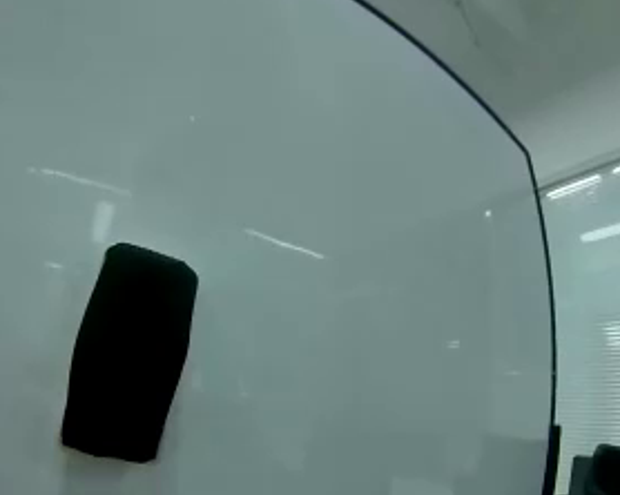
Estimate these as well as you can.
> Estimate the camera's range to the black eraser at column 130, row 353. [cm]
15.0
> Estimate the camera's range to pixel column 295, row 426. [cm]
20.3
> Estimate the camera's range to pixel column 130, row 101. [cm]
21.3
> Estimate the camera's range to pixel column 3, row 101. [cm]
16.2
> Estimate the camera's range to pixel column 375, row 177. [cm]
33.9
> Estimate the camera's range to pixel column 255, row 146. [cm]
26.2
